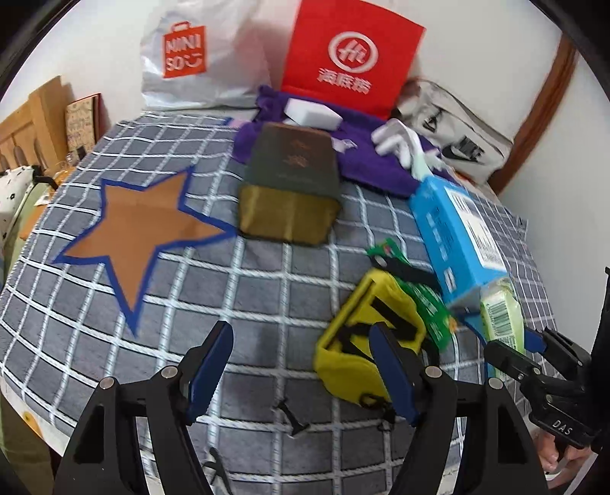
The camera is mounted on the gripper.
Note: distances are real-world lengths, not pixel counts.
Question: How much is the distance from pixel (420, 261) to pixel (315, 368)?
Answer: ~17.2 cm

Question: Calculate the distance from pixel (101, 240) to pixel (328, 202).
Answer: ~21.2 cm

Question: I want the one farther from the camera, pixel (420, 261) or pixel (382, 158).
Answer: pixel (382, 158)

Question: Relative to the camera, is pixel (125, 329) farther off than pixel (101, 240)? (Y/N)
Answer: N

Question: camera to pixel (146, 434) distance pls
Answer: ~9.8 cm

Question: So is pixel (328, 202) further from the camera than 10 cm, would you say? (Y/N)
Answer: Y

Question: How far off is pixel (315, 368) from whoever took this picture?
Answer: ~14.7 cm

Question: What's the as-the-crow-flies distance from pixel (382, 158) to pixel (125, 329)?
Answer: ~40.3 cm

